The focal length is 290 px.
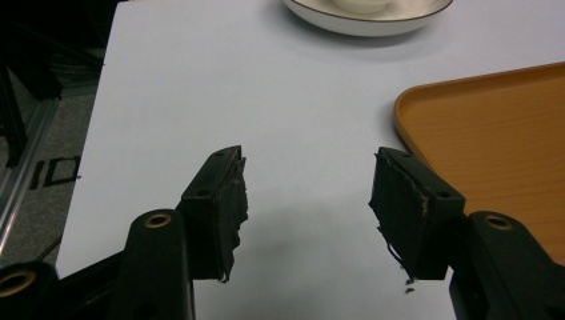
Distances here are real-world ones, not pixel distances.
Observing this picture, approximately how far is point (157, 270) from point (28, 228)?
1099 millimetres

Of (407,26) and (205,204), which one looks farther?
(407,26)

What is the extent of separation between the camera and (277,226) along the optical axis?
0.160 meters

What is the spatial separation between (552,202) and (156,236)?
214 millimetres

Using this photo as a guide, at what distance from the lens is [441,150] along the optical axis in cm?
19.3

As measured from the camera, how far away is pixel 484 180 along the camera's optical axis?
7.00 inches

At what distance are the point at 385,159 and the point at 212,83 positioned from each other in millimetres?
182

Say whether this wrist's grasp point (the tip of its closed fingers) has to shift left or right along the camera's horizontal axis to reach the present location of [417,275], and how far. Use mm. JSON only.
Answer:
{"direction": "right", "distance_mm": 27}

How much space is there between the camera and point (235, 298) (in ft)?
0.449

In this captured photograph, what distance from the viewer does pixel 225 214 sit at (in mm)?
80

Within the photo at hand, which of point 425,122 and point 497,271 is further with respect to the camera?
point 425,122

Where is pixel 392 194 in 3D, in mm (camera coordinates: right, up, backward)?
(35, -11, -92)

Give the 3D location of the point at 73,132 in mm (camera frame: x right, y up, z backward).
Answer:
(-791, 105, -1088)

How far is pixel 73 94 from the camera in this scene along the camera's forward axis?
3.991ft

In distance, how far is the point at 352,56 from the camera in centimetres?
26.6

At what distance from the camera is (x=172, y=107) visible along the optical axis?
0.726 feet

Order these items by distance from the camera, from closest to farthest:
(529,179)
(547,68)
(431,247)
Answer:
(431,247), (529,179), (547,68)

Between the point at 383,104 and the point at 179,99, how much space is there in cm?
15.9

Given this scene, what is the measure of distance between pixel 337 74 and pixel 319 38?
0.060 m

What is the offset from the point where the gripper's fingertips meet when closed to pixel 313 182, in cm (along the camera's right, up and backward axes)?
(1.0, -0.6, -6.5)

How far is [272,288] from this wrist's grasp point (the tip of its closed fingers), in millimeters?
62

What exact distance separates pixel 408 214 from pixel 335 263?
0.076 meters

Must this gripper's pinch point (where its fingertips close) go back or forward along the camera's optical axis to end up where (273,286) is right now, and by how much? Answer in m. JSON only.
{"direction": "forward", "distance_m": 0.027}

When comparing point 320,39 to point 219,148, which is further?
point 320,39

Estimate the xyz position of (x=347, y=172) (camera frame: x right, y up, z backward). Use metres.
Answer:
(0.041, -0.008, -0.183)

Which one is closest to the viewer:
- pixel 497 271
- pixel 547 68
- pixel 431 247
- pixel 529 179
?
pixel 497 271

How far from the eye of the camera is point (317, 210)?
0.548 ft
